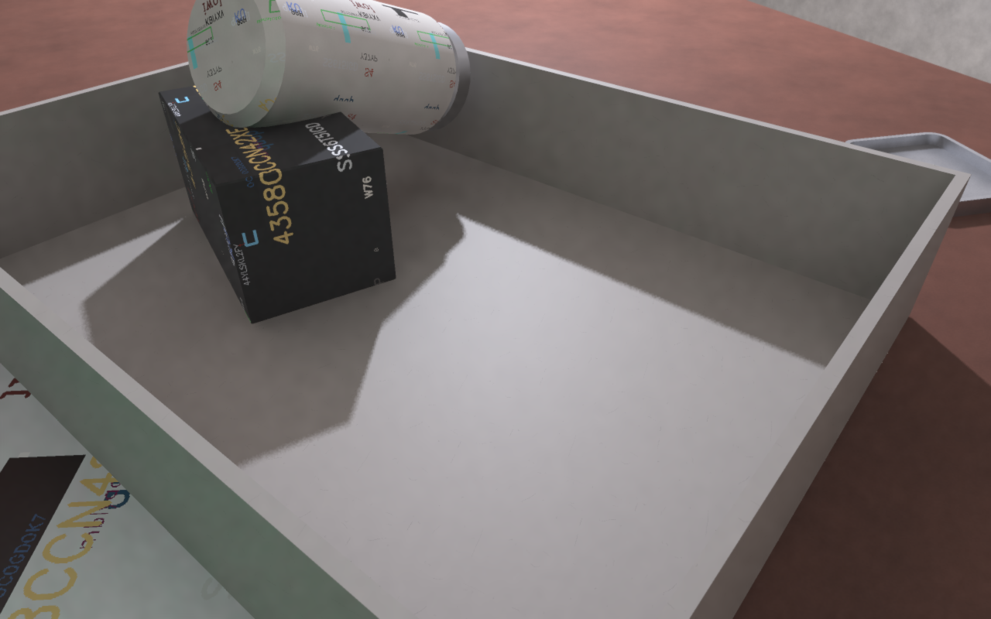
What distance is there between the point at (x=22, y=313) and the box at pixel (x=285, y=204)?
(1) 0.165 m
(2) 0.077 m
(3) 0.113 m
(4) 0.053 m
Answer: (3) 0.113 m
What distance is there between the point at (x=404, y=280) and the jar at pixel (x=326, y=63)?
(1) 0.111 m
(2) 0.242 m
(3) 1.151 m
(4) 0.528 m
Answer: (1) 0.111 m
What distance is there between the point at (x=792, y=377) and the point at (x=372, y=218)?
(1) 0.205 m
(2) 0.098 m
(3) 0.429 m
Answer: (1) 0.205 m
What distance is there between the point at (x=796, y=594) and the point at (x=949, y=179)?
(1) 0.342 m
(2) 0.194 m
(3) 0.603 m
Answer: (2) 0.194 m
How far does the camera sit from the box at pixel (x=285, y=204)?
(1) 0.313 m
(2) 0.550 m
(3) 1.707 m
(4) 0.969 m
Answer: (1) 0.313 m
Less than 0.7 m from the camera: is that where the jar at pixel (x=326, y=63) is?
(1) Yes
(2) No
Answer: (1) Yes
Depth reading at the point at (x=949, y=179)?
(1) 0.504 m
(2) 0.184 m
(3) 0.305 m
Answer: (3) 0.305 m
